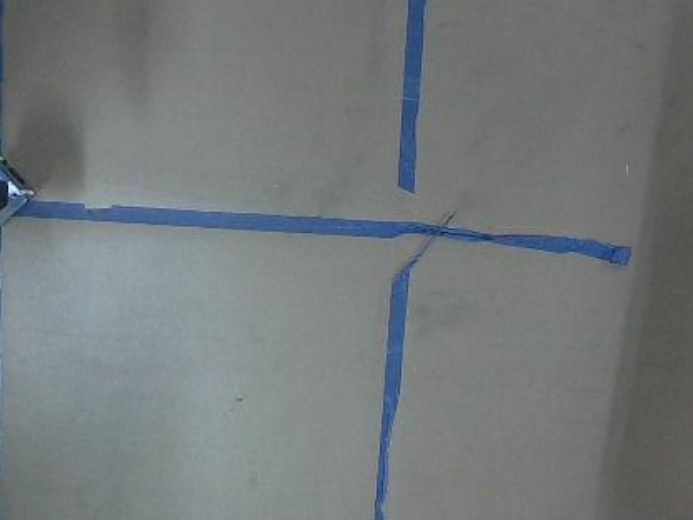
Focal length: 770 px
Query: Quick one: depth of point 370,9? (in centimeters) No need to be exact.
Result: Point 370,9 sits 44 cm from the camera.
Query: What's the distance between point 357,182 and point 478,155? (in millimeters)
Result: A straight line from point 357,182 to point 478,155 would be 74 mm long.
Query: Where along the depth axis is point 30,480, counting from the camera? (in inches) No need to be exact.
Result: The estimated depth of point 30,480 from the camera is 19 in.
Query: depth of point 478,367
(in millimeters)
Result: Along the camera's viewing axis, point 478,367 is 469 mm out.
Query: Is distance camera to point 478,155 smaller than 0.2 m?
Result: No.
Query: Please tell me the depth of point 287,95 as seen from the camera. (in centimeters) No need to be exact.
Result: The camera sees point 287,95 at a depth of 45 cm.
